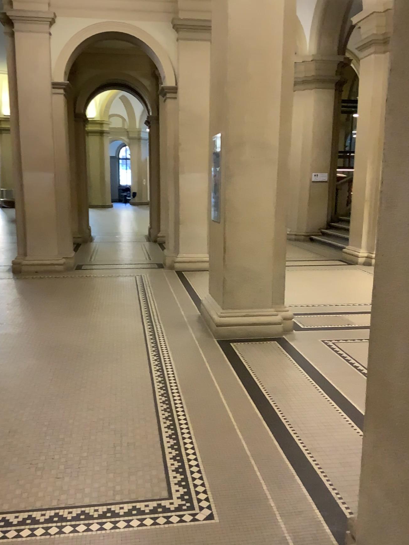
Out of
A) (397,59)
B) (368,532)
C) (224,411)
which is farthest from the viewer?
(224,411)

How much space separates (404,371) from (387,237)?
430mm

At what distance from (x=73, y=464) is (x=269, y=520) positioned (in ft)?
3.76

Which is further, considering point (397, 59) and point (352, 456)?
point (352, 456)

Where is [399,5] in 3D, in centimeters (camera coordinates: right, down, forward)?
(58, -80, 150)

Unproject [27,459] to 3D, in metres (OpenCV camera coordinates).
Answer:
(-1.01, 1.07, 2.89)

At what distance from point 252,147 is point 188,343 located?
6.64 feet

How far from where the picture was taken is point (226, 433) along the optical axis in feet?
10.6

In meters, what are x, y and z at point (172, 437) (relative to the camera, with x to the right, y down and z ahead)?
(-0.20, 1.04, 3.17)

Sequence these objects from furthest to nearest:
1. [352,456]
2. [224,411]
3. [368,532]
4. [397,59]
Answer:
1. [224,411]
2. [352,456]
3. [368,532]
4. [397,59]

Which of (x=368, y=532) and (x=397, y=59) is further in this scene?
(x=368, y=532)

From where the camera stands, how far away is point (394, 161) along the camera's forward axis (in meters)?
1.55

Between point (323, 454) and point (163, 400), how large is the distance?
1239 millimetres

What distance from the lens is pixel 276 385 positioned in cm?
400

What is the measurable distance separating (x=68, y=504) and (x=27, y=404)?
1.23 metres

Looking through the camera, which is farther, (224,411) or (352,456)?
(224,411)

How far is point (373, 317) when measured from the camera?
1691mm

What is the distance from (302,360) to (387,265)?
9.98 feet

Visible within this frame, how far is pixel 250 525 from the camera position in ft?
7.81

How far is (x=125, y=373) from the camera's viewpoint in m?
4.15

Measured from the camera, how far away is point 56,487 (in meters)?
2.64

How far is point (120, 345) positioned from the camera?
4.81m

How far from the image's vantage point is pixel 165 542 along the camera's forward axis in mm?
2275
